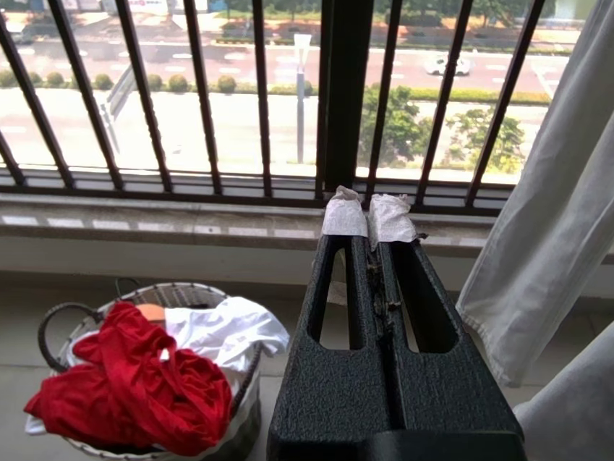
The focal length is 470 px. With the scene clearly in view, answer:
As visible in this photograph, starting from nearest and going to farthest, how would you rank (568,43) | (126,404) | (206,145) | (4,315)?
1. (126,404)
2. (568,43)
3. (206,145)
4. (4,315)

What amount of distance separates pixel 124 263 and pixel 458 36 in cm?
101.8

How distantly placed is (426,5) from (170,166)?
720 millimetres

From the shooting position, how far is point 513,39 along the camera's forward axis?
91.4 cm

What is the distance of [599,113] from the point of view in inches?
21.01

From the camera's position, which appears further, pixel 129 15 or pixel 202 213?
pixel 202 213

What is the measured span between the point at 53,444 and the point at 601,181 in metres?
1.245

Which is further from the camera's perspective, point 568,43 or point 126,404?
point 568,43

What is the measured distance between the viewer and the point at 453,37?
0.914 meters

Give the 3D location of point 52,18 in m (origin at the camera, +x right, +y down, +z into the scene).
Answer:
(-0.500, -0.418, 0.939)

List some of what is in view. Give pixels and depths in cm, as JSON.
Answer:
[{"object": "woven wicker laundry basket", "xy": [150, 297], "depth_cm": 101.8}]

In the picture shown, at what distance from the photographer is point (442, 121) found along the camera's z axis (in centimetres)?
103.6

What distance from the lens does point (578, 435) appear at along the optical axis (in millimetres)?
532

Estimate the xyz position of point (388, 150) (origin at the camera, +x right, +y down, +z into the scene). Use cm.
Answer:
(20.4, -19.6, 115.1)

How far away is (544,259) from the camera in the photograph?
24.38 inches

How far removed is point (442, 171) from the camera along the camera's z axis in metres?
1.189

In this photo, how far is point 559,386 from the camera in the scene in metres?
0.538

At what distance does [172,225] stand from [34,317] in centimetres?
51.9
